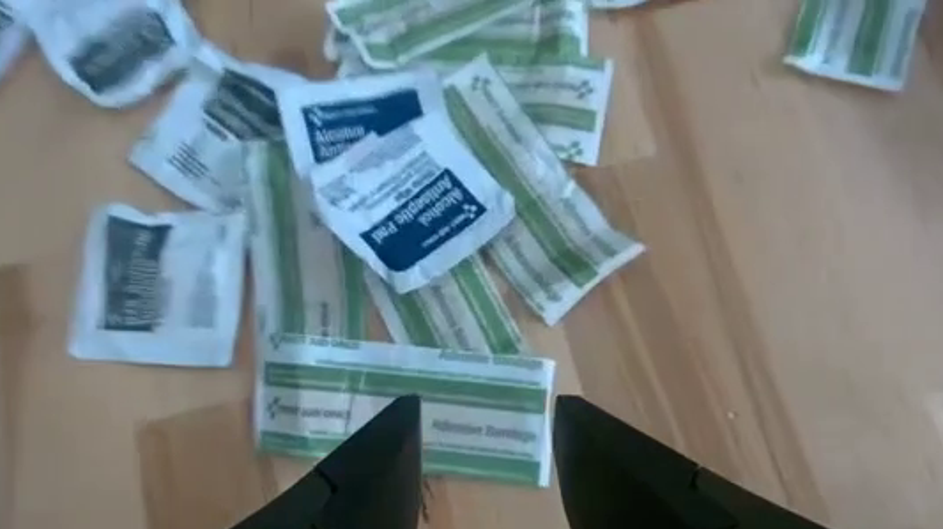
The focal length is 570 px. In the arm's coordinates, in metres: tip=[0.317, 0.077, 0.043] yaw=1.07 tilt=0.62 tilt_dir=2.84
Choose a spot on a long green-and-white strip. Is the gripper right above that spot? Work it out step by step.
Long green-and-white strip: at (480, 421)
Where the gripper would land: (506, 430)
Offset right in the picture: about -0.007 m
Offset up in the picture: about 0.002 m
Picture right, in the arm's axes = (cos(yaw), sin(yaw)) = (cos(1.07), sin(1.07)) = (0.480, 0.877)
Picture up, in the arm's axes = (-sin(yaw), cos(yaw)) = (-0.877, 0.480)
Move = offset right * picture right + offset up * picture up = -0.007 * (0.480, 0.877) + 0.002 * (-0.877, 0.480) = (-0.005, -0.005) m
Goal = tip + move = (0.317, 0.077) + (-0.005, -0.005) = (0.312, 0.072) m
Length of the move = sqrt((-0.005)^2 + (-0.005)^2) = 0.007 m
Lined up (within 0.02 m)? 0.007 < 0.02, so yes
